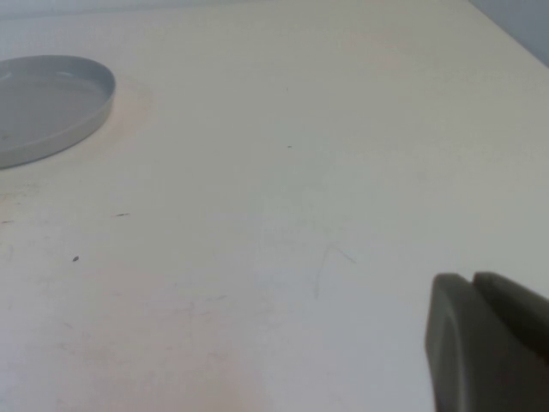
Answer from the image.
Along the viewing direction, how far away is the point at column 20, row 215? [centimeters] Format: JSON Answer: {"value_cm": 37.8}
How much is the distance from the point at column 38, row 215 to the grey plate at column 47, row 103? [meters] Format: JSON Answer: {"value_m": 0.169}
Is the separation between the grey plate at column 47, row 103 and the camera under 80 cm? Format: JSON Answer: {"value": true}
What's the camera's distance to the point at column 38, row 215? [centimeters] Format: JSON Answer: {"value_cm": 37.9}
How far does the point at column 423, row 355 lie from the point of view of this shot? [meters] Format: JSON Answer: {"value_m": 0.281}
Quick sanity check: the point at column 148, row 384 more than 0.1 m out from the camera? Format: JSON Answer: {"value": true}
